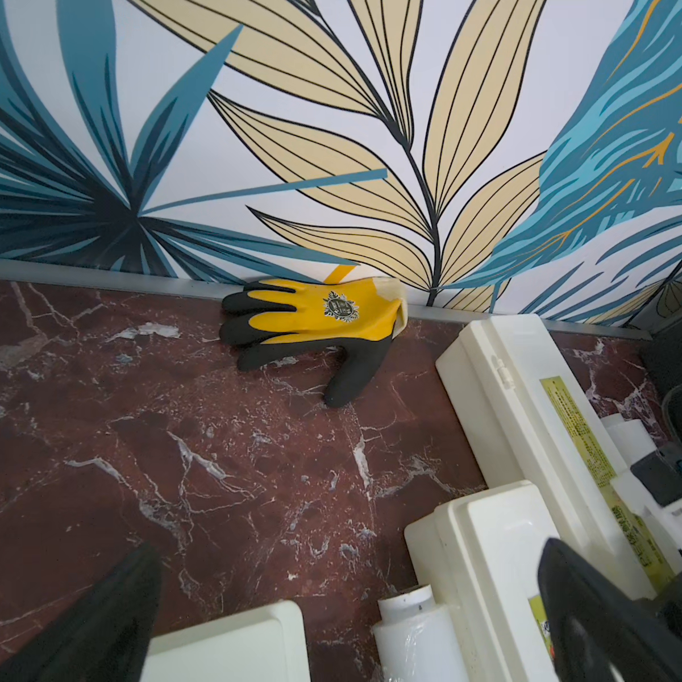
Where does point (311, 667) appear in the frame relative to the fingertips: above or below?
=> below
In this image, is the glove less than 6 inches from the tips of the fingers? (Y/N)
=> N
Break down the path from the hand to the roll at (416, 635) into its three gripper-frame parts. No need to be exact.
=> right: 2 inches, down: 7 inches, forward: 3 inches
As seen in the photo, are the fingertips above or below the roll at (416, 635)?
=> above
